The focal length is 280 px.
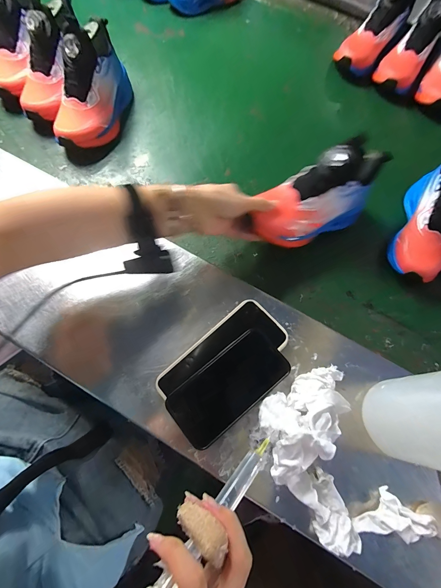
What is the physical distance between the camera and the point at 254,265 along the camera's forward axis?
45.4 centimetres

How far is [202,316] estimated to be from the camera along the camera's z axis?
38.4cm

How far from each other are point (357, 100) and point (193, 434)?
2.419 feet

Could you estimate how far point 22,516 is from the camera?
31.1 centimetres

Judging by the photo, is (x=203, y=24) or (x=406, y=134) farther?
(x=203, y=24)

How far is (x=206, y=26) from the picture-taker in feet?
2.296

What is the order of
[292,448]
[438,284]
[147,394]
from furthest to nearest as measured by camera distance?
[438,284] > [147,394] > [292,448]

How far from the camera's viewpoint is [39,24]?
50.0 cm

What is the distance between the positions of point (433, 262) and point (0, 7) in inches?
33.34

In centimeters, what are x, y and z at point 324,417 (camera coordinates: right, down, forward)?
(11.3, 13.5, 29.1)

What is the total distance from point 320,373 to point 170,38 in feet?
2.643

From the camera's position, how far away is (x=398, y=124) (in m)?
0.611

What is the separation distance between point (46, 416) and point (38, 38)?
63.7cm

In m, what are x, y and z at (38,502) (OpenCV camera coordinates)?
(-0.228, 0.262, 0.334)

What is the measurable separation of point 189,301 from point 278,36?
2.374ft

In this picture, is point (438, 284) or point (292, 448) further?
point (438, 284)

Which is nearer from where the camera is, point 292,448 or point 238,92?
point 292,448

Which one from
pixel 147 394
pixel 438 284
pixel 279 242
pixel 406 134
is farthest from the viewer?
pixel 406 134

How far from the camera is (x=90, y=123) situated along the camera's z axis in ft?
1.655

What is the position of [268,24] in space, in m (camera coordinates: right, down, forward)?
(0.119, -0.661, 0.724)

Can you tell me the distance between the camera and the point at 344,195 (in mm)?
414

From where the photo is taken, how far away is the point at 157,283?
0.404 meters

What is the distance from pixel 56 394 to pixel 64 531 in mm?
190
